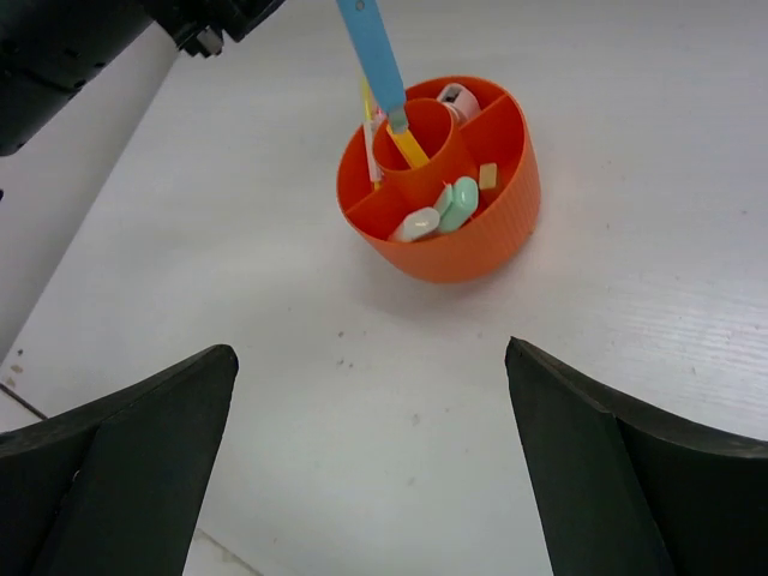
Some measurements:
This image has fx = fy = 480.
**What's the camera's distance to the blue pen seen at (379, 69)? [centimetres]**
25.3 centimetres

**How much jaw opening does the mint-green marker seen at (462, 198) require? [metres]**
0.021 metres

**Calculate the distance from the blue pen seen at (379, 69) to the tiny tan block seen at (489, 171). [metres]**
0.136 metres

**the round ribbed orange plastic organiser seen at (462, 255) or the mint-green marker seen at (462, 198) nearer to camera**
the mint-green marker

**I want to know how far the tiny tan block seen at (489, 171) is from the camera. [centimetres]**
35.9 centimetres

